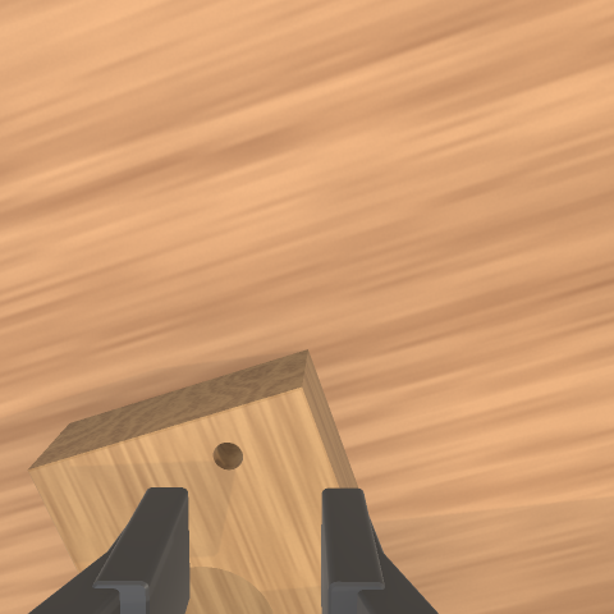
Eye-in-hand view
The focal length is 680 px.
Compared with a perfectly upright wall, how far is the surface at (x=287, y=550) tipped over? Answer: 90°.
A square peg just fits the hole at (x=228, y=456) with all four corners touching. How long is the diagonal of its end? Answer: 0.008 metres.
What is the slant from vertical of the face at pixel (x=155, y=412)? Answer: 0°.
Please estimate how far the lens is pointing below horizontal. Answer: 74°.
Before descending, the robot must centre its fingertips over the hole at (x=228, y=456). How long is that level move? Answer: 0.013 metres.
